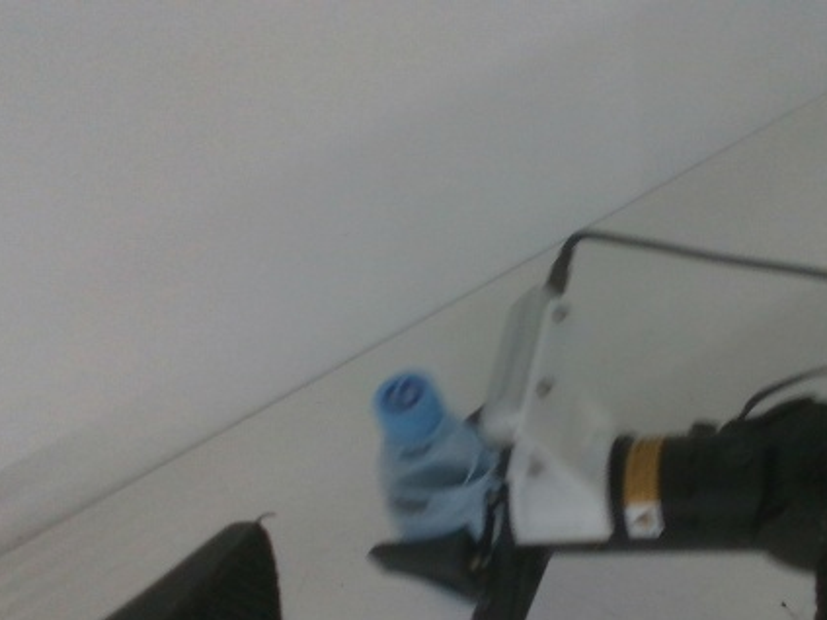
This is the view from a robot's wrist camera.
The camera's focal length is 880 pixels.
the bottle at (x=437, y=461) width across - 5.8 centimeters.
